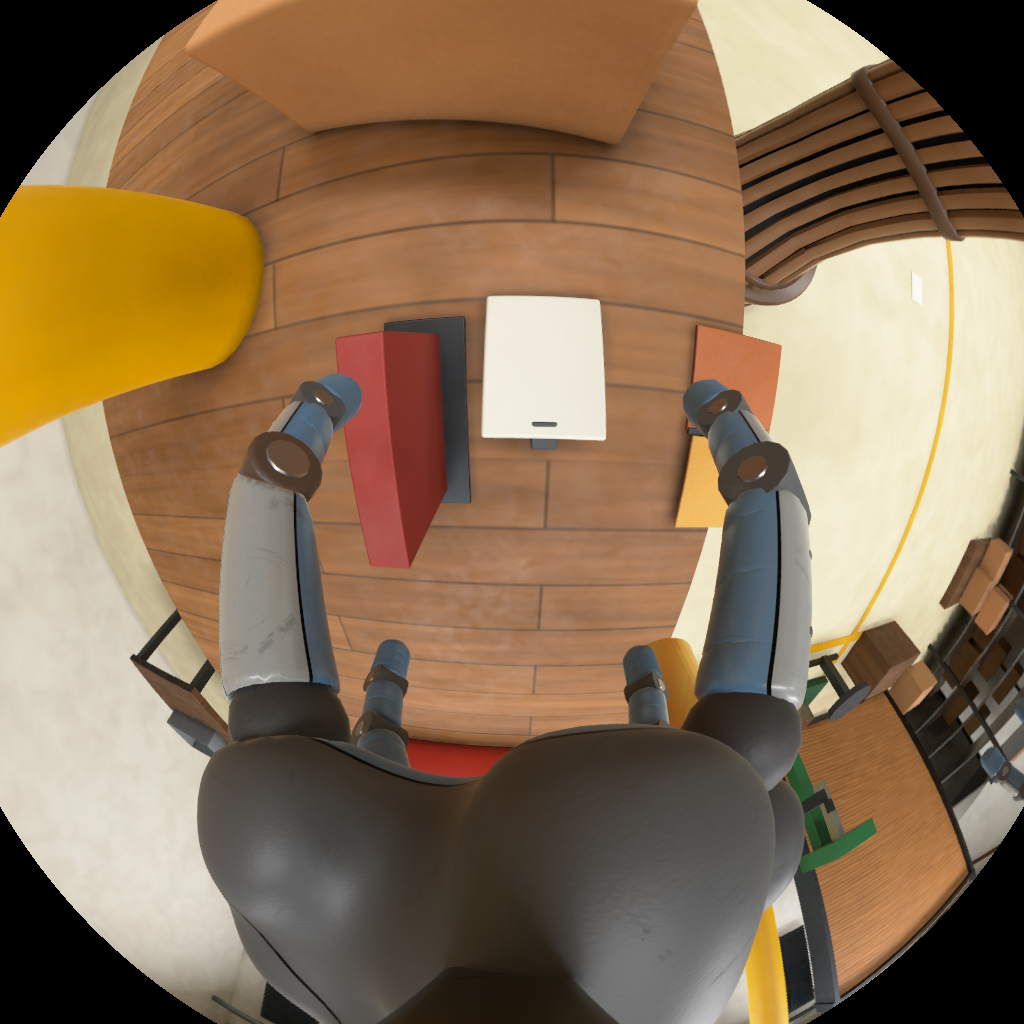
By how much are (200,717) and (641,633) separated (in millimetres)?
2616

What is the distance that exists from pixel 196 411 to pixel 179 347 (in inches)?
8.42

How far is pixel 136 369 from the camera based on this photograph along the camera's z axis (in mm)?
210

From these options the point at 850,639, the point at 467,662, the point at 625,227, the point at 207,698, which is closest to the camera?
the point at 625,227

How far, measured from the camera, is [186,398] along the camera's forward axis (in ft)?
1.335

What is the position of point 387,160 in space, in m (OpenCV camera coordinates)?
(-0.155, -0.437, 0.268)

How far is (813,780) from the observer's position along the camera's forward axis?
1775 mm

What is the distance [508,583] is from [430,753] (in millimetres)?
609

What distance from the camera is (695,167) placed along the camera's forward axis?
253 millimetres

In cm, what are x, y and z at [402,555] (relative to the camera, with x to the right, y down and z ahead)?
(-9.6, 3.8, 30.0)

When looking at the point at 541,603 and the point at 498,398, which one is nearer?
the point at 498,398

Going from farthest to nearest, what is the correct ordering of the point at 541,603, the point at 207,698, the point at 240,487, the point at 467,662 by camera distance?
the point at 207,698 → the point at 467,662 → the point at 541,603 → the point at 240,487

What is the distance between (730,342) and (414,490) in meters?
0.416

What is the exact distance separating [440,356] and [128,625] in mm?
4287

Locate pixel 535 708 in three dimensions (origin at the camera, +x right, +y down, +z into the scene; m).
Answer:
(0.052, 0.434, 0.704)

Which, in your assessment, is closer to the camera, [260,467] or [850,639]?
[260,467]

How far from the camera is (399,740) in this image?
0.435ft

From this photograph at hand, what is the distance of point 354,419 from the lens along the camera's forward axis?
0.246 m

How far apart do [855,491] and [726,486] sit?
2124 mm

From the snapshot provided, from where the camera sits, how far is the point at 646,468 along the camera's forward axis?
1.470ft

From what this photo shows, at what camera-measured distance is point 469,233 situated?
1.057 feet

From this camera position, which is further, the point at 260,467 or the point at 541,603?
the point at 541,603

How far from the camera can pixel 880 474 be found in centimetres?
119.9
